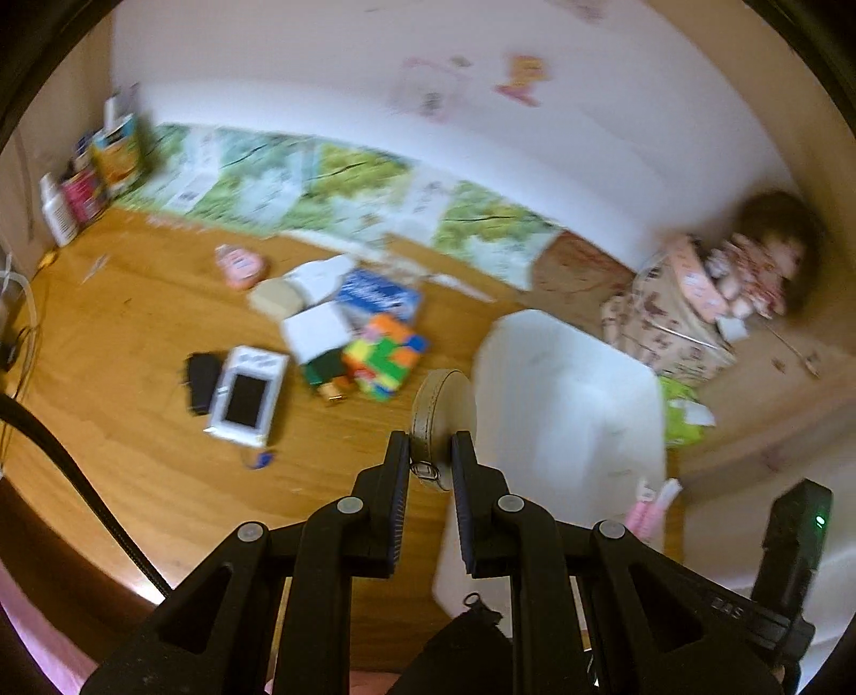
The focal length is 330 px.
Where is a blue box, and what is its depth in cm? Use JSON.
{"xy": [380, 300], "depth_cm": 34.3}
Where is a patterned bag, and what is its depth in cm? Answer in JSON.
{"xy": [674, 316], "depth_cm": 35.0}
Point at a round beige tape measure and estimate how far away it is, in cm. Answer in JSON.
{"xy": [443, 415], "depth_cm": 13.5}
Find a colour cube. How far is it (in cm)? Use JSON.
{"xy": [386, 356], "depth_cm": 29.3}
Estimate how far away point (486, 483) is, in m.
0.091
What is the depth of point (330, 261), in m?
0.364
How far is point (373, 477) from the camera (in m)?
0.092
